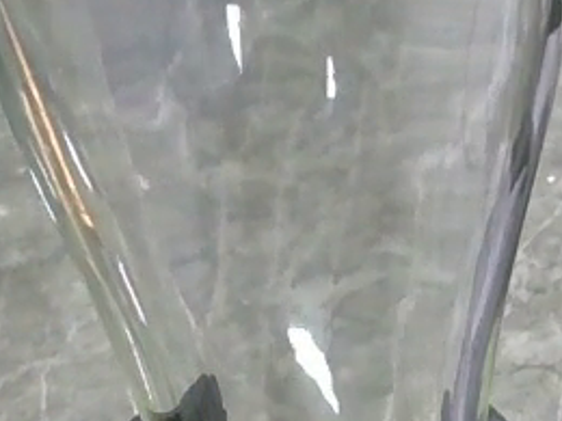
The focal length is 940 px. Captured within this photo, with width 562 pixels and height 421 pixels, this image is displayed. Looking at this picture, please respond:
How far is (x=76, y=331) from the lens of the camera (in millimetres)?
366

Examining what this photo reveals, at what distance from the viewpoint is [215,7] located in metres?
0.130

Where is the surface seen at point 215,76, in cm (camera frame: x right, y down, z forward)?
(-0.8, -1.8, 13.0)

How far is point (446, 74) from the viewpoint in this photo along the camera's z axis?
13.4 centimetres

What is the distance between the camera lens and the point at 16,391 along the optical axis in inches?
14.00

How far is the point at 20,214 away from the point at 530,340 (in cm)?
23.2

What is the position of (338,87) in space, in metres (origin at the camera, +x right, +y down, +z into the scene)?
(0.008, -0.017, 0.130)

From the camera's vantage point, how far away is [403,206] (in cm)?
12.6

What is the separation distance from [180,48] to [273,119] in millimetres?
16

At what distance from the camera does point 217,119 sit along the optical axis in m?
0.129

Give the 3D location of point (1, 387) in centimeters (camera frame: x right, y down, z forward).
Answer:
(-10.3, 6.7, 35.4)

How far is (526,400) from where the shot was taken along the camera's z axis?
421 millimetres

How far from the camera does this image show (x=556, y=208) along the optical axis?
44.5cm

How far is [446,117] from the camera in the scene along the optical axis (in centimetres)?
13.3
